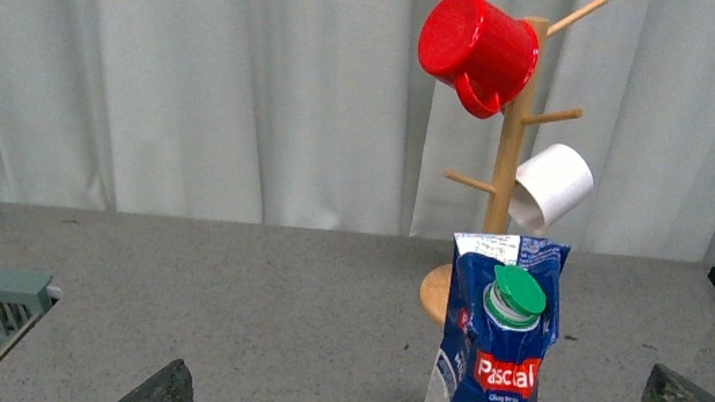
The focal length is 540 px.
Which of the wooden mug tree or the red cup survives longer if the picture is cropped downward from its top?
=> the wooden mug tree
To push the wooden mug tree away from the gripper, which side of it should your hand go on, right or left, as seen from the camera?
=> left
Suppose the picture is shown in a mirror. Does the wooden mug tree then appear on the right?
=> no
